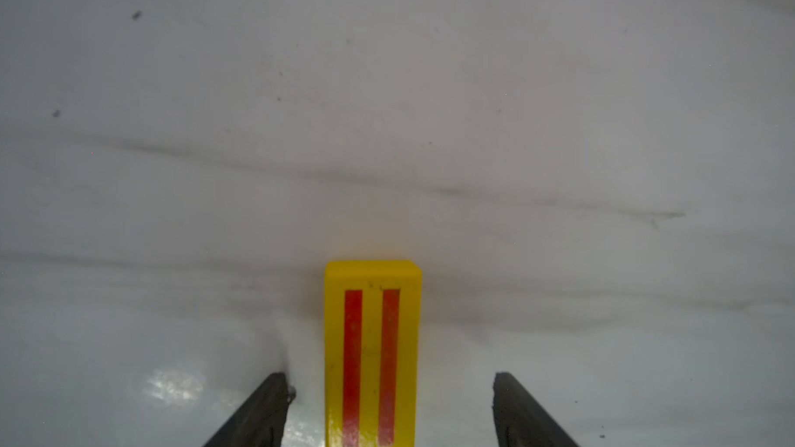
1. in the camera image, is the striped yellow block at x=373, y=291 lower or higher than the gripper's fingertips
Higher.
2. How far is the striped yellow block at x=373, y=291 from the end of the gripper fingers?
35 mm.
